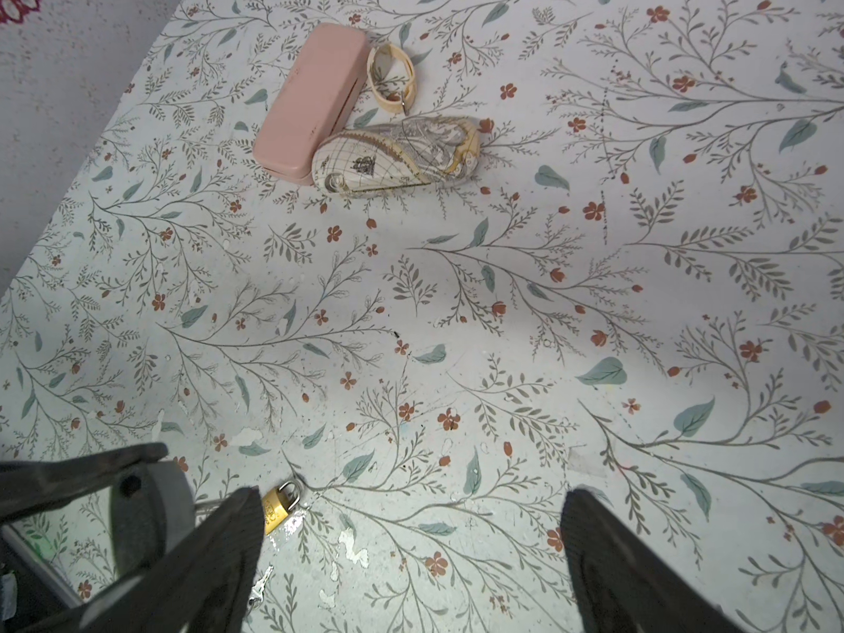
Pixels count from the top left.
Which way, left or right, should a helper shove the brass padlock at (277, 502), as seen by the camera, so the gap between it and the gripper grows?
left
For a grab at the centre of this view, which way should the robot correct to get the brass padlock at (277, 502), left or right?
left
